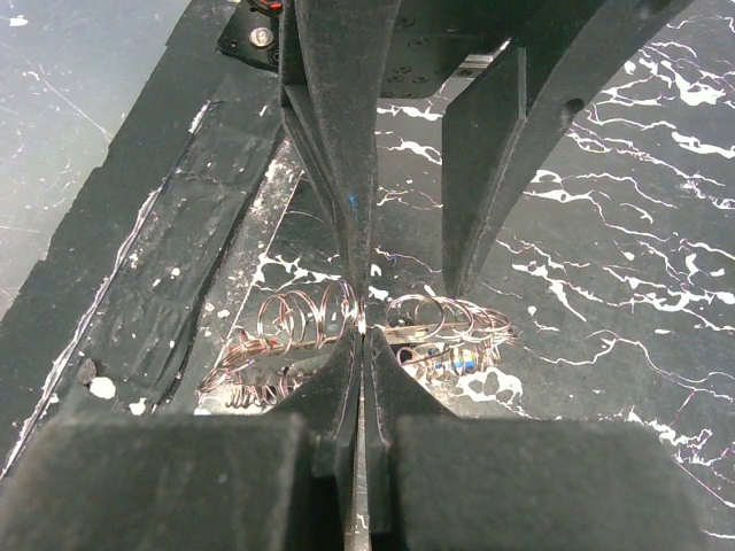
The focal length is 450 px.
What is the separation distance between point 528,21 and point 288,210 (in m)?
0.24

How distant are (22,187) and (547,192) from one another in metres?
0.40

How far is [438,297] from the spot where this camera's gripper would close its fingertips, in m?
0.18

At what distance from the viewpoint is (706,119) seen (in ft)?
1.24

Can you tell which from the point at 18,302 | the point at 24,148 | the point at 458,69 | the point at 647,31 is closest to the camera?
the point at 647,31

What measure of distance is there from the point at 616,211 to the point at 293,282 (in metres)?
0.26

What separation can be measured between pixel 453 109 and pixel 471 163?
1.11 inches

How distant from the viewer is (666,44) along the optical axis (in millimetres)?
400

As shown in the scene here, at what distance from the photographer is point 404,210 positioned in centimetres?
34.4

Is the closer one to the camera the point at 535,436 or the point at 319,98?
the point at 535,436

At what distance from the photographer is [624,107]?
1.242 ft

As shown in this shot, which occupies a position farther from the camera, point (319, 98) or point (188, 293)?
point (188, 293)

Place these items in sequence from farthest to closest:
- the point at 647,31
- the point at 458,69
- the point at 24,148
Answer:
the point at 24,148 > the point at 458,69 > the point at 647,31

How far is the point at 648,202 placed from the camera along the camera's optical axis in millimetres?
353

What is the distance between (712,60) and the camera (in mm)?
397

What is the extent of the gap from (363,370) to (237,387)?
0.22 meters

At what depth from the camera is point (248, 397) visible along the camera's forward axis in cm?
30.0

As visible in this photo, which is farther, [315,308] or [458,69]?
[315,308]

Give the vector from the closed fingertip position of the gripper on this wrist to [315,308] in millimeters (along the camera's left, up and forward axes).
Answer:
(36, 0, 168)

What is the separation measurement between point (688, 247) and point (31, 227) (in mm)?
496

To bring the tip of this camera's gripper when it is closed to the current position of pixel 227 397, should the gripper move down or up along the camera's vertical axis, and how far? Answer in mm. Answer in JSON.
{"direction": "down", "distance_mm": 59}

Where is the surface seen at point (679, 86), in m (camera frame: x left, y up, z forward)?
(-0.271, 0.168, 0.387)

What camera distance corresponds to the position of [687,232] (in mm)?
346

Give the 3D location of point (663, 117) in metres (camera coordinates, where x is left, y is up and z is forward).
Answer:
(-0.250, 0.138, 0.377)

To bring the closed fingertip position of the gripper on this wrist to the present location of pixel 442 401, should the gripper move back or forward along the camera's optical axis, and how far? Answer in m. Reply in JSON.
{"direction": "forward", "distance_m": 0.154}

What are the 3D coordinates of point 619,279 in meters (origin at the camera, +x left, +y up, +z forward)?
(-0.187, 0.000, 0.333)

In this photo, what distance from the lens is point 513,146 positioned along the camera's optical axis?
0.429ft
